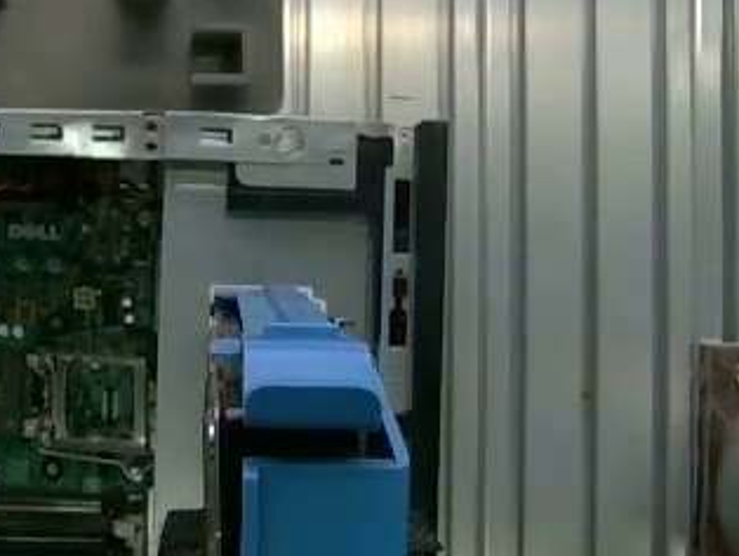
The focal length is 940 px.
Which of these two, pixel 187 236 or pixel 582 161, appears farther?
pixel 582 161

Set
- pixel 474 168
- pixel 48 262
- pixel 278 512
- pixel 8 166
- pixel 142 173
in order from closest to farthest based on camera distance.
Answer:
1. pixel 278 512
2. pixel 8 166
3. pixel 142 173
4. pixel 48 262
5. pixel 474 168

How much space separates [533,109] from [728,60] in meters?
0.117

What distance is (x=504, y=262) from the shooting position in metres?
0.530

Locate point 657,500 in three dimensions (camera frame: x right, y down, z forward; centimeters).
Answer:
(15.6, 12.1, 55.4)

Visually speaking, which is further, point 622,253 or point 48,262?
point 622,253

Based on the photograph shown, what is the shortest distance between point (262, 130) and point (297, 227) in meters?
0.039

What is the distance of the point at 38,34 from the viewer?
0.466 meters

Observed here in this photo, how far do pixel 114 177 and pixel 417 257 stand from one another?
14.7cm

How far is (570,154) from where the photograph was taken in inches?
21.00

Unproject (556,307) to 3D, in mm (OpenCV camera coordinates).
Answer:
(101, 15, 537)

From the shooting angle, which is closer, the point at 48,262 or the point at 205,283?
the point at 205,283

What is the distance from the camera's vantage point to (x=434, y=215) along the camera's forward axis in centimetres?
34.2

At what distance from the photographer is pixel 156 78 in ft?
1.573

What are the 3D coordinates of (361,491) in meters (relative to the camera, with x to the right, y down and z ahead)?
(-0.001, 0.026, 0.119)

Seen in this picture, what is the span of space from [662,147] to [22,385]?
0.370 m

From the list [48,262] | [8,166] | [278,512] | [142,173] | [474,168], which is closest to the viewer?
[278,512]

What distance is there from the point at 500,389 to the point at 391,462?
420 millimetres

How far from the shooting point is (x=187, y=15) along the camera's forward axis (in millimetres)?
481

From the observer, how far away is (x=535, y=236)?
20.96 inches

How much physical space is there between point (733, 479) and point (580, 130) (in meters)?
0.201

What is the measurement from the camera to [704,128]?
54.7cm

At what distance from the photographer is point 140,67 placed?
1.566 feet
